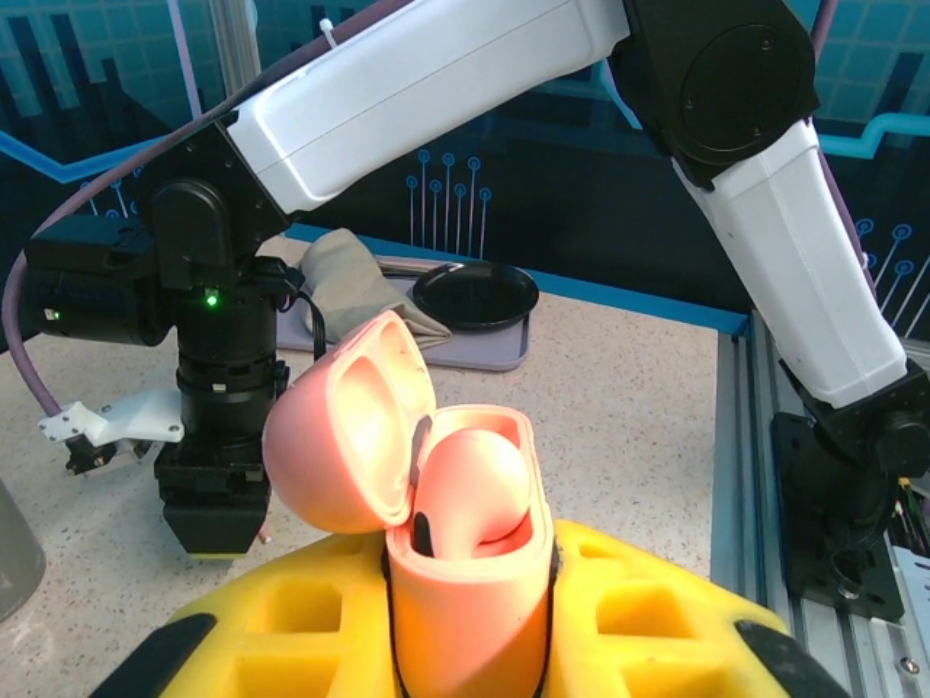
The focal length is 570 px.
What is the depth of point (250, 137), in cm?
25.7
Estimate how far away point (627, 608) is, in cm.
6.8
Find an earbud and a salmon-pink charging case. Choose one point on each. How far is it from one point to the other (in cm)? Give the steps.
Earbud: at (472, 487), depth ≈ 7.0 cm
Salmon-pink charging case: at (486, 592), depth ≈ 6.2 cm
Difference in the image plane ≈ 1.0 cm
Depth difference = 7.0 − 6.2 = 0.8 cm
Total distance = √(difference in the image plane² + depth difference²) = √(1.0² + 0.8²) = 1.3 cm
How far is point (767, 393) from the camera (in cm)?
57.6
